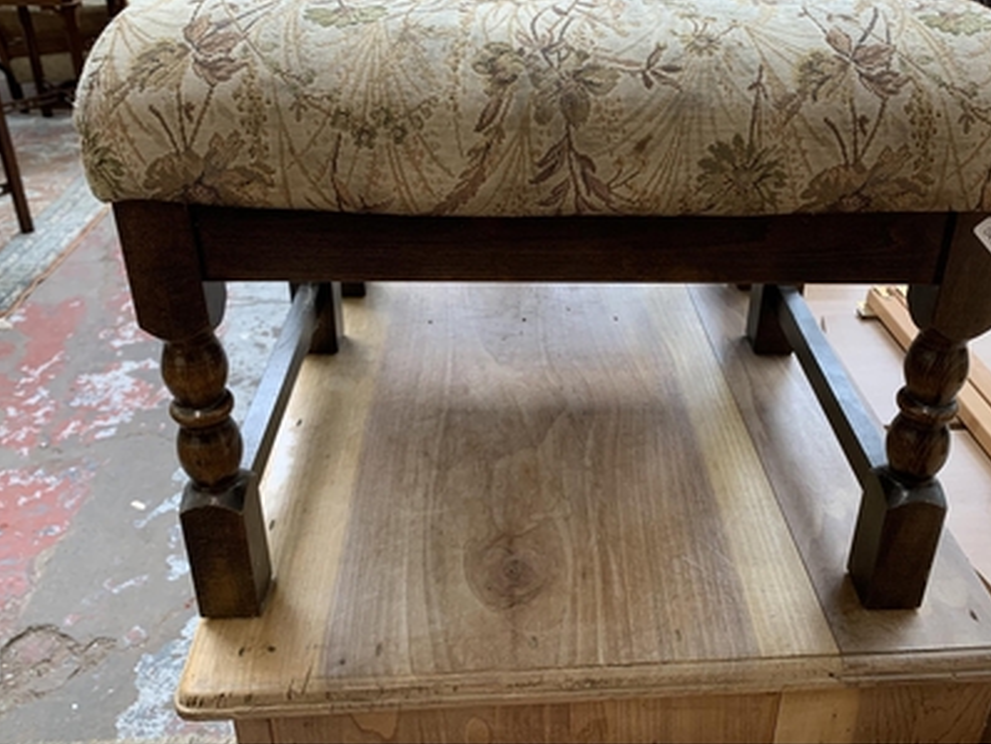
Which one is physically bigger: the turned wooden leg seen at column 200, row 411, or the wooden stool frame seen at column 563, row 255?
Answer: wooden stool frame
